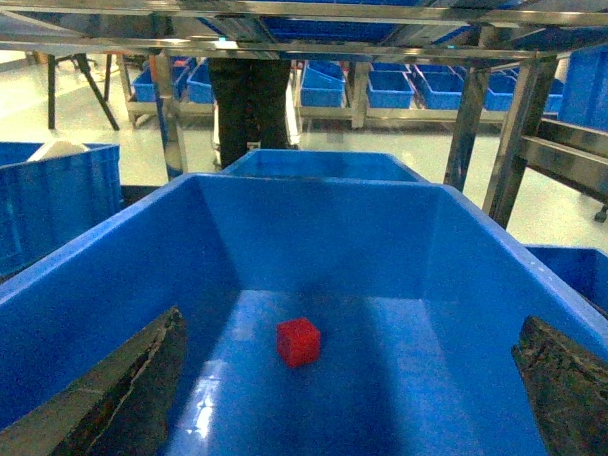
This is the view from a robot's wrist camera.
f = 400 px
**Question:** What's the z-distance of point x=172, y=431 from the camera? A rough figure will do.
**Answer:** 35 centimeters

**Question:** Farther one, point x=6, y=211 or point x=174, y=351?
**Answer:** Point x=6, y=211

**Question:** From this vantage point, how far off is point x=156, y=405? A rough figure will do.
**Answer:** 9 centimeters

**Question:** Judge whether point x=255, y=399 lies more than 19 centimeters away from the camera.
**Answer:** Yes

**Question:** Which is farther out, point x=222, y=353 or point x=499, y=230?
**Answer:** Point x=222, y=353

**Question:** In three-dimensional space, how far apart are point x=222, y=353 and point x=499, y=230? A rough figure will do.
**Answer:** 32 centimeters

